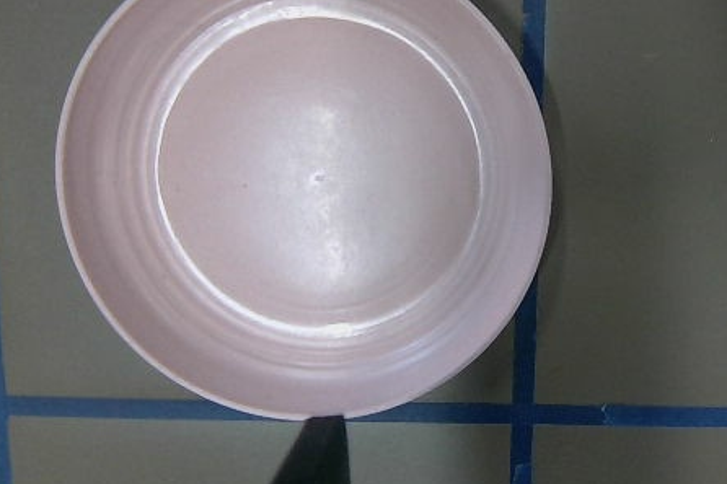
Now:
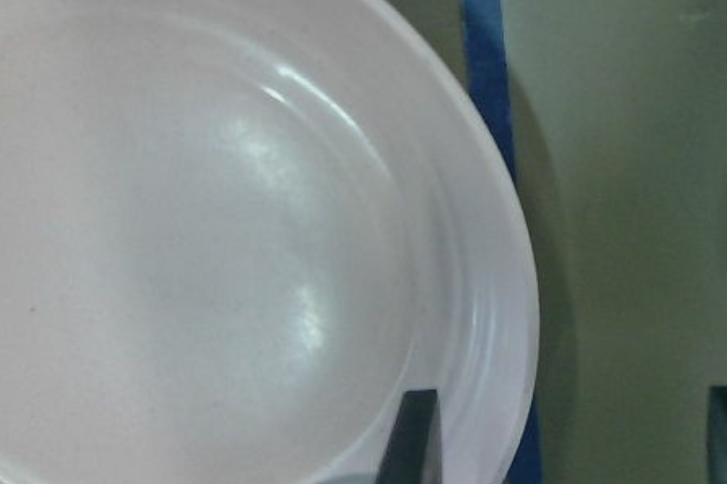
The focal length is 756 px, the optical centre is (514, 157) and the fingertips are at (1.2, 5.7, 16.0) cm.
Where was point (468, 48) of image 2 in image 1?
[523, 58]
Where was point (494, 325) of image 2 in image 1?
[523, 218]
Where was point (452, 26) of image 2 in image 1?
[517, 45]
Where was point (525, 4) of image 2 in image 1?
[558, 37]
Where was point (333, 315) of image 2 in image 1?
[423, 208]
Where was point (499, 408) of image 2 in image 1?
[519, 270]
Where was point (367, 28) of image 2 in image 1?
[472, 40]
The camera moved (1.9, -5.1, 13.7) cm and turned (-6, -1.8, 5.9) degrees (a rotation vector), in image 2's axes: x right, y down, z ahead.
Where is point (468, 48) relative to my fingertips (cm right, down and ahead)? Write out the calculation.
Match in image 1: (523, 58)
Lens distortion: small
Corrected for the turn = (523, 58) rotated by (6, 1.8, -5.9) degrees = (533, -26)
Shift in y = -26 - 48 = -74 px
Pixels from centre = -26 - 157 = -183 px
Depth = (focal length · move down - pixels from centre · move ahead) / shift = (756 · (-5.1) - (-183) · 13.7) / (-74) = (-3855.6 - (-2507.1)) / (-74) = -1348.5 / (-74) = 18.2 cm
Right of the camera = (x - centre x) · depth / focal length = (468 - 514) · 18.2 / 756 = -1.1 cm
Down from the camera = (y - centre y) · depth / focal length = (48 - 157) · 18.2 / 756 = -2.6 cm
From the fingertips = (right, down, depth) - fingertips = (-1.1, -2.6, 18.2) - (1.2, 5.7, 16.0) = (-2.3, -8.3, 2.2) cm
Between the fingers? no
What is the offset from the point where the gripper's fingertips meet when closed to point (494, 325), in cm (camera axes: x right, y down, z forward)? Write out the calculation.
Match in image 1: (523, 218)
Lens distortion: small
Corrected for the turn = (523, 218) rotated by (6, 1.8, -5.9) degrees = (549, 136)
Shift in y = 136 - 325 = -189 px
Pixels from centre = 136 - 157 = -21 px
Depth = (focal length · move down - pixels from centre · move ahead) / shift = (756 · (-5.1) - (-21) · 13.7) / (-189) = (-3855.6 - (-287.7)) / (-189) = -3567.9 / (-189) = 18.9 cm
Right of the camera = (x - centre x) · depth / focal length = (494 - 514) · 18.9 / 756 = -0.5 cm
Down from the camera = (y - centre y) · depth / focal length = (325 - 157) · 18.9 / 756 = 4.2 cm
From the fingertips = (right, down, depth) - fingertips = (-0.5, 4.2, 18.9) - (1.2, 5.7, 16.0) = (-1.7, -1.5, 2.9) cm
Between the fingers? no
